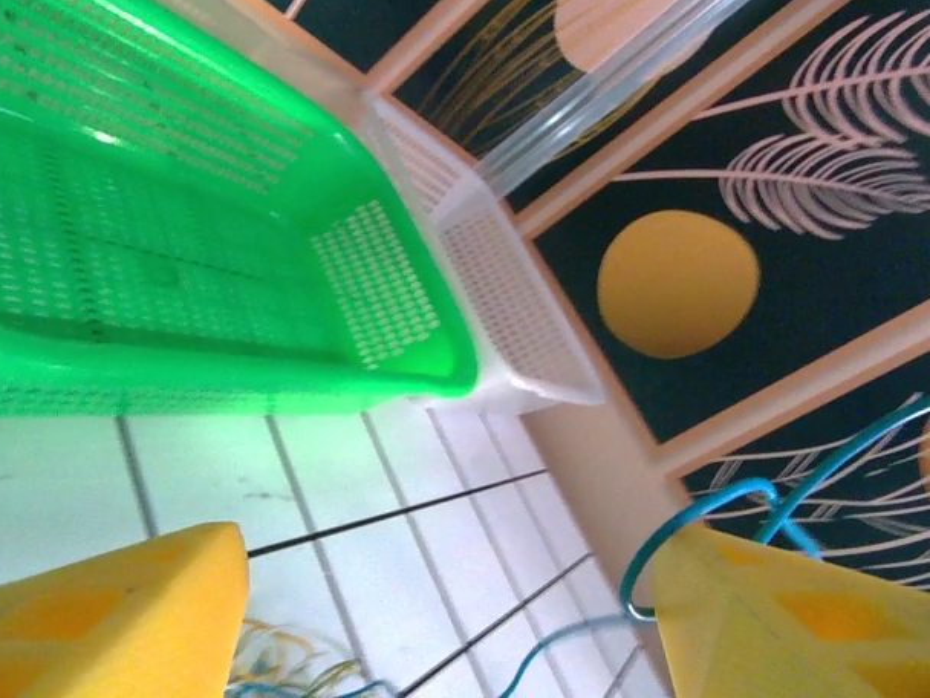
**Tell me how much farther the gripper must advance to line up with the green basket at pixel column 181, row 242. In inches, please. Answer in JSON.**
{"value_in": 12.6}

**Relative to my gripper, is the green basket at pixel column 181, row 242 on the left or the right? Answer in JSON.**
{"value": "left"}

